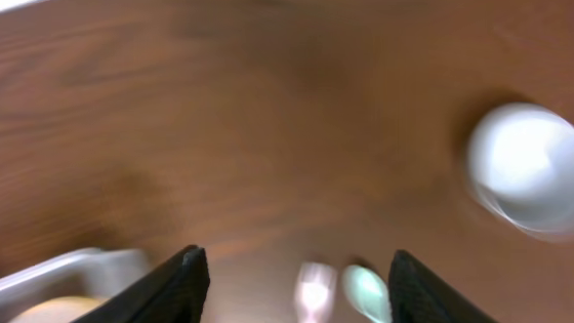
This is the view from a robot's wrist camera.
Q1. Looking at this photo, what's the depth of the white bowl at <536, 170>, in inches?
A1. 14.1 in

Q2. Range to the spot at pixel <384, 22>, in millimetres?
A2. 383 mm

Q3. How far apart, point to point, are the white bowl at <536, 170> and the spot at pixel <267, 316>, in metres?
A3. 0.331 m

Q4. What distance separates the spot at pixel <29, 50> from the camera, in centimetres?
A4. 37.0 cm

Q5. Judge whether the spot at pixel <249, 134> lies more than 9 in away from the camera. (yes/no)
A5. yes

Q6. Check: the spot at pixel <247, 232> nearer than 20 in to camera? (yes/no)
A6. yes

